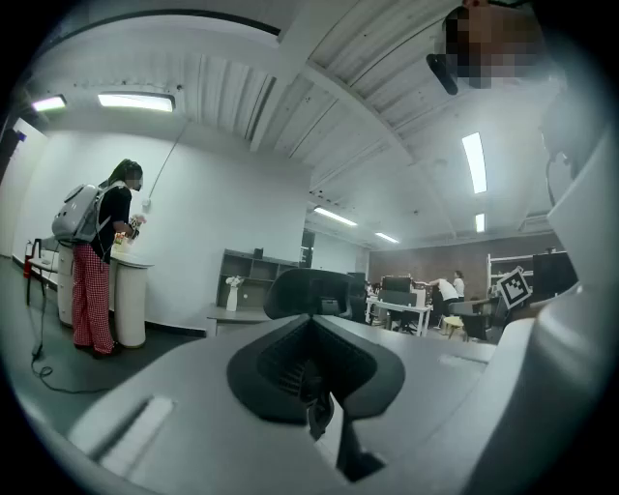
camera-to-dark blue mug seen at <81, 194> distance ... dark blue mug not visible
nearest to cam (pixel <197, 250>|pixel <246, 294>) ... pixel <197, 250>
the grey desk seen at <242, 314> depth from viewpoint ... 4 feet
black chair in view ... yes
